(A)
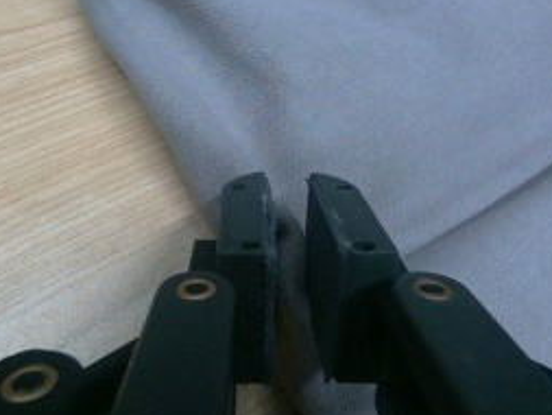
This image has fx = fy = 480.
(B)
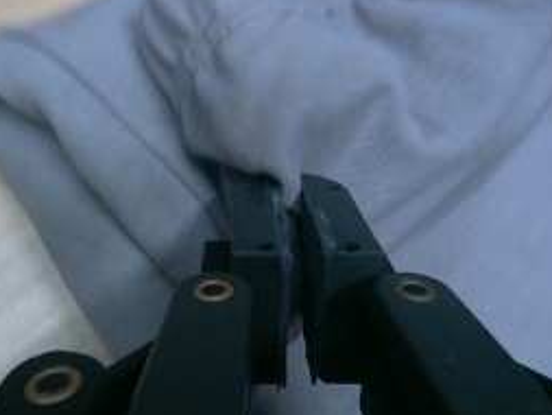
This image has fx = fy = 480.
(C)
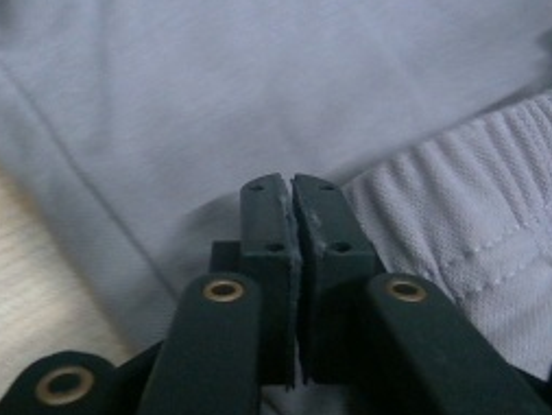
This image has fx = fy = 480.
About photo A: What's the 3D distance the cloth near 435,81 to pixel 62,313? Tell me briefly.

The cloth near 435,81 and pixel 62,313 sit about 11.6 centimeters from each other.

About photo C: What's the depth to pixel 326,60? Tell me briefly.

Pixel 326,60 has a depth from the camera of 15.2 centimeters.

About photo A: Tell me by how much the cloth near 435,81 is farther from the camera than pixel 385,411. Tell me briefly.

The cloth near 435,81 sits deeper in the scene than pixel 385,411, by 6.4 centimeters.

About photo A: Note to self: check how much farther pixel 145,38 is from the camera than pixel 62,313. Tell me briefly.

Pixel 145,38 is farther from the camera than pixel 62,313 by 3.0 centimeters.

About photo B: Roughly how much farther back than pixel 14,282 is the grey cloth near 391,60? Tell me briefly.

Relative to the camera, the grey cloth near 391,60 is deeper than pixel 14,282 by 2.4 centimeters.

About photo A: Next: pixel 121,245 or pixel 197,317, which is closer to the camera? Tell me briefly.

Of the two, pixel 121,245 and pixel 197,317, the one nearest the camera is pixel 197,317.

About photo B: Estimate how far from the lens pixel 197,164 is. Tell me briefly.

Seen from the camera, pixel 197,164 lies at a depth of 10.4 centimeters.

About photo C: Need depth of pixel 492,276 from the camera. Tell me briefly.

The camera sees pixel 492,276 at a depth of 10.8 centimeters.

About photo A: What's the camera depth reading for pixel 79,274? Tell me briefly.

From the lens, pixel 79,274 is about 10.6 centimeters away.

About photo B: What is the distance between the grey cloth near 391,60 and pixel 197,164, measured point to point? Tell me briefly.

Taking depth into account, the grey cloth near 391,60 and pixel 197,164 are 6.4 centimeters apart.

